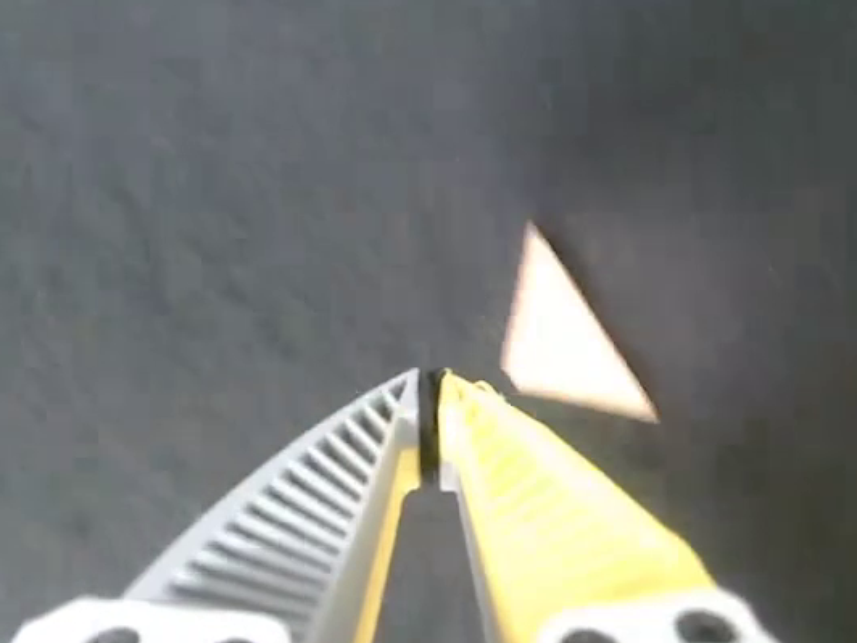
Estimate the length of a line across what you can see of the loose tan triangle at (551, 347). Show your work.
Physical size: about 2.5 cm
Edges: (508, 376), (596, 319)
Size in the image = sqrt((596 - 508)^2 + (376 - 319)^2) = 105 px
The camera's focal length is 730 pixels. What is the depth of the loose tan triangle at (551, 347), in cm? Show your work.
Distance = focal length * physical size / size in the image = 730 * 2.5 / 105 = 17.4 cm
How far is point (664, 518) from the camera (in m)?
0.181
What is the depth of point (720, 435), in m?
0.175
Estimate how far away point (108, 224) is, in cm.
16.6
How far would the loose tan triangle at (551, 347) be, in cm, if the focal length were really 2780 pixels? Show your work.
Distance = focal length * physical size / size in the image = 2780 * 2.5 / 105 = 66.2 cm
